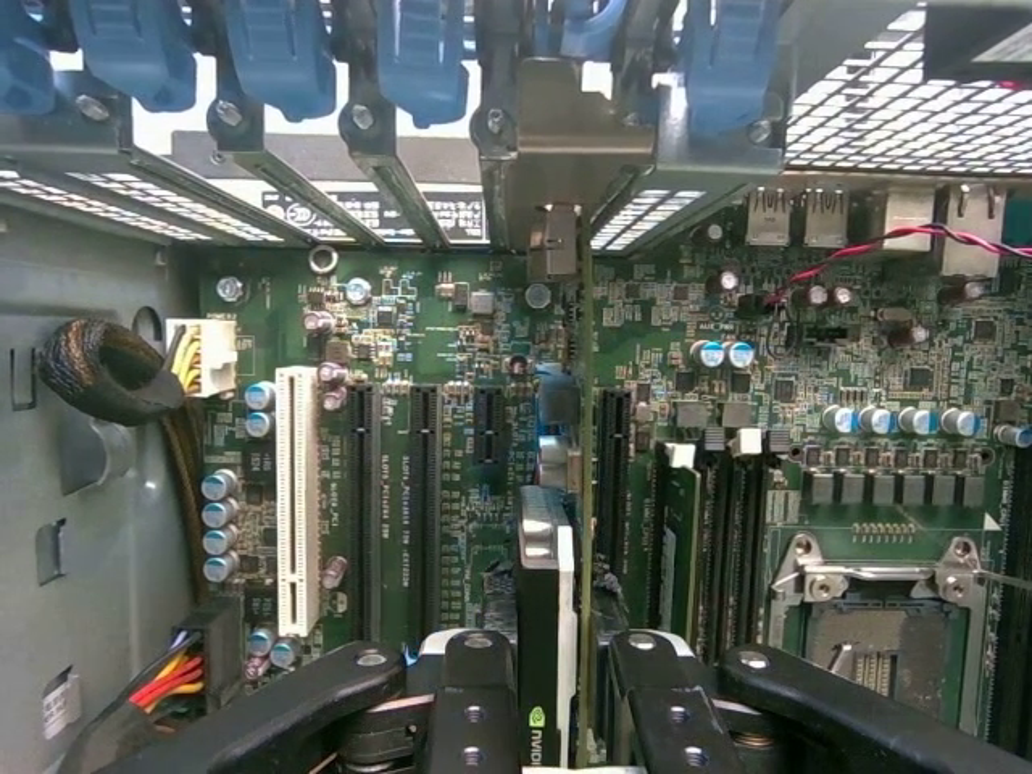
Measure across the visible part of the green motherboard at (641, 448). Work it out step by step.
True size ≈ 27.2 cm
Opposite edges: (211, 401), (1011, 489)
Size in the image = √((1011 − 211)² + (489 − 401)²) = 805 px
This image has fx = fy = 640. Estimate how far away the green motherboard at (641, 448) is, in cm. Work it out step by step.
Depth = focal length × true size ÷ size in the image = 640 × 27.2 ÷ 805 = 21.6 cm
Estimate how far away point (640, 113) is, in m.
0.097
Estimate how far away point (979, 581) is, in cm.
21.7
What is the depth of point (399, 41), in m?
0.082
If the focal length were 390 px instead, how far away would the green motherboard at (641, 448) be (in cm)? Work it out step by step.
Depth = focal length × true size ÷ size in the image = 390 × 27.2 ÷ 805 = 13.2 cm
